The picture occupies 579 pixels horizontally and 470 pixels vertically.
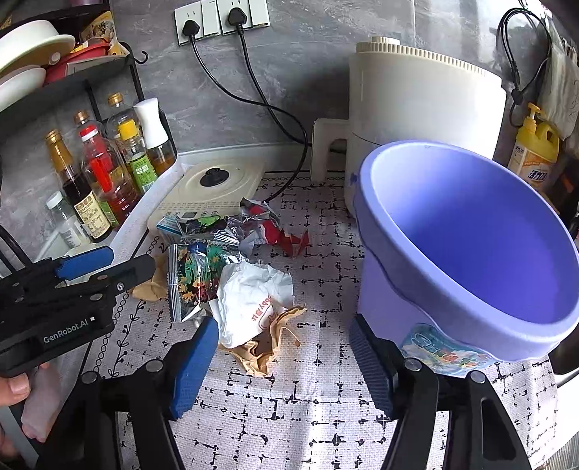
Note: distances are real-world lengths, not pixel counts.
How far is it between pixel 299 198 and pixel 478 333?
36.4cm

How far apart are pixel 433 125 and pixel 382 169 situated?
0.112 meters

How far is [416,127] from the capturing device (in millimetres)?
210

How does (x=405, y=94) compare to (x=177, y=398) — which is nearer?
(x=177, y=398)

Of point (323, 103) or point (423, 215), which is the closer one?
point (423, 215)

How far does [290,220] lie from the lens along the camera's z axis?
0.370m

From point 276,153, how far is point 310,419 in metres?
0.455

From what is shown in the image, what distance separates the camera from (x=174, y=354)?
0.076 m

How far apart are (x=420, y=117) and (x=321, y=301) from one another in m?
0.230

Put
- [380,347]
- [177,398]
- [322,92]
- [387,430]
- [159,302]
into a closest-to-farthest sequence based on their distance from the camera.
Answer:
[177,398]
[380,347]
[387,430]
[159,302]
[322,92]

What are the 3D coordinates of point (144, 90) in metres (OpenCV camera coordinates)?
(-0.314, -0.329, 0.393)

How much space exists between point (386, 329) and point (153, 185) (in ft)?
1.535

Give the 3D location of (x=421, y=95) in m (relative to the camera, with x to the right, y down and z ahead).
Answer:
(0.131, -0.142, 0.186)

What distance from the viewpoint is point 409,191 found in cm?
20.6

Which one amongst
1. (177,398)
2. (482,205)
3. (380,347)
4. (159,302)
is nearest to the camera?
(177,398)

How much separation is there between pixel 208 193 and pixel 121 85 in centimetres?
36.6

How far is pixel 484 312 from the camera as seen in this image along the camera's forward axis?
6.8 centimetres

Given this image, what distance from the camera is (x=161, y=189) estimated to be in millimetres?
442

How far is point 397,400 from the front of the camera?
59 mm

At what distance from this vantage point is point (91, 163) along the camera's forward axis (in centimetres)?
29.2

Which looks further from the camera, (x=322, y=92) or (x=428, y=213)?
(x=322, y=92)

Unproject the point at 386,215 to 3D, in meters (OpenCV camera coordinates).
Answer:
(0.047, -0.010, 0.111)

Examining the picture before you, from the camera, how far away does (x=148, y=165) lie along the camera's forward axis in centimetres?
40.7
